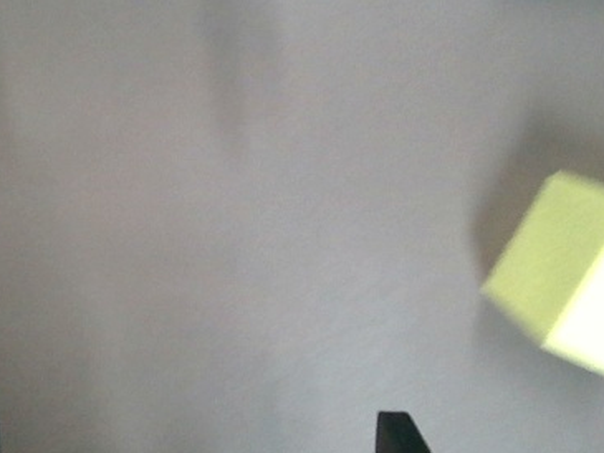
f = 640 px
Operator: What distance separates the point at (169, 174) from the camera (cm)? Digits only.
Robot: 27.0
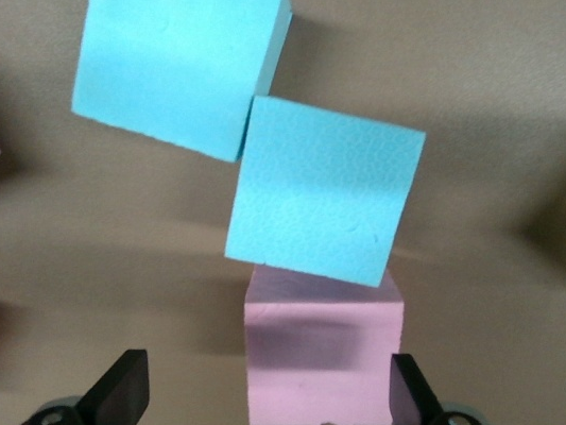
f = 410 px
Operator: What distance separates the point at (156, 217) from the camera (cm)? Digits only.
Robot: 21.4
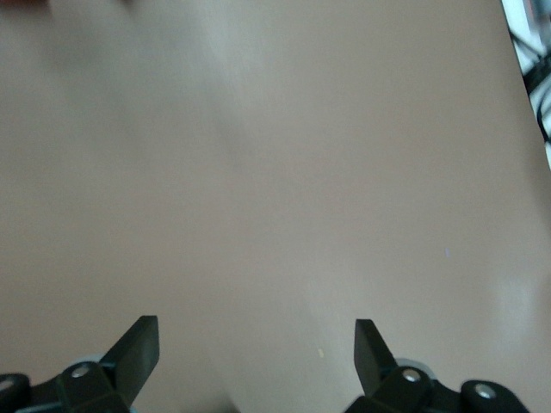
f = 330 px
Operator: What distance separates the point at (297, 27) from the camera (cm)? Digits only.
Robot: 37.8
